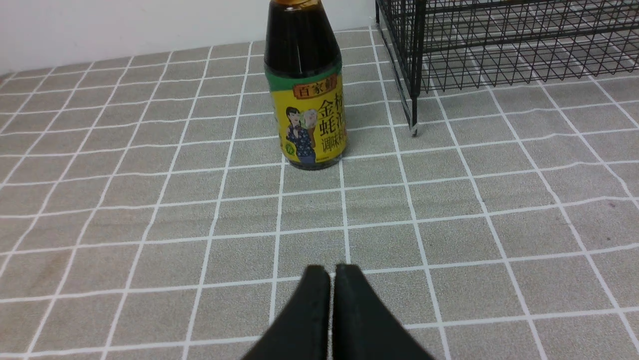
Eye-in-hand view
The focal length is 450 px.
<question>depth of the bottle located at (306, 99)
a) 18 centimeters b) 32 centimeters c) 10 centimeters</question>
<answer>b) 32 centimeters</answer>
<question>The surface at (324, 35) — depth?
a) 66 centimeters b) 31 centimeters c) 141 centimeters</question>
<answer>b) 31 centimeters</answer>
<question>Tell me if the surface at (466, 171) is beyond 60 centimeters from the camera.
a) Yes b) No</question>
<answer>b) No</answer>
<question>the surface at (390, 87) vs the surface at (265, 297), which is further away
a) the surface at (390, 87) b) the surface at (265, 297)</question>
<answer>a) the surface at (390, 87)</answer>
